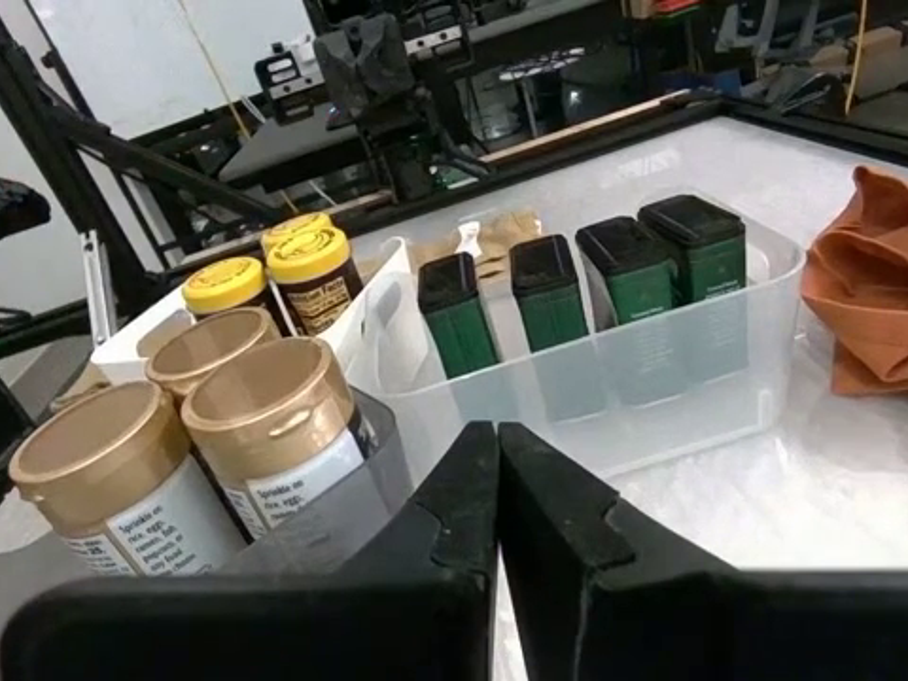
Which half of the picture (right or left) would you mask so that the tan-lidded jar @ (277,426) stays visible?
right
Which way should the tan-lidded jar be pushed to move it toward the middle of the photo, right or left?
right
